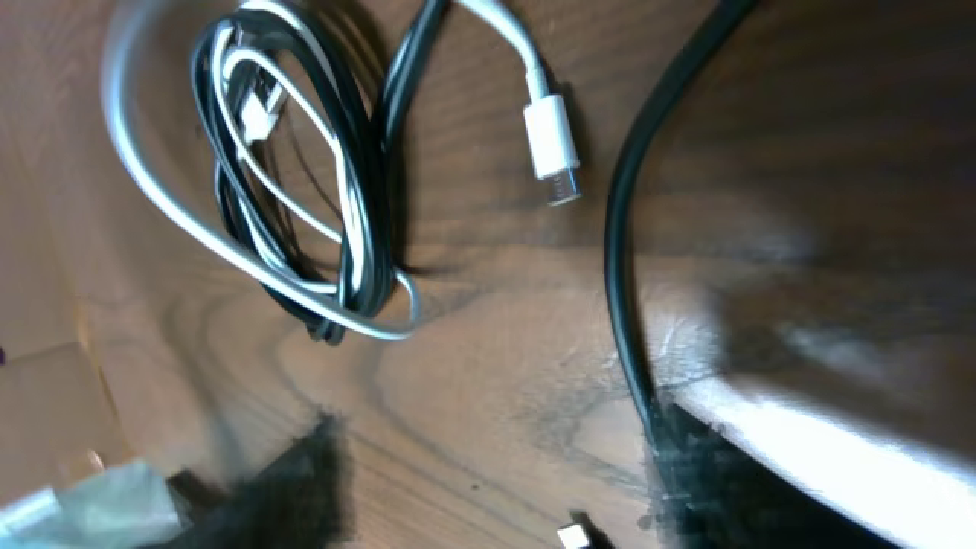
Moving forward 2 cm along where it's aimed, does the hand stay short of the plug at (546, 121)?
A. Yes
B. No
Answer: A
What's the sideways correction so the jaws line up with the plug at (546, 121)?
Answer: 1.4 cm right
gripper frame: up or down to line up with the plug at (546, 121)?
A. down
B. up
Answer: B
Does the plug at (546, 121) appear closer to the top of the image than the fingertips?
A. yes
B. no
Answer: A
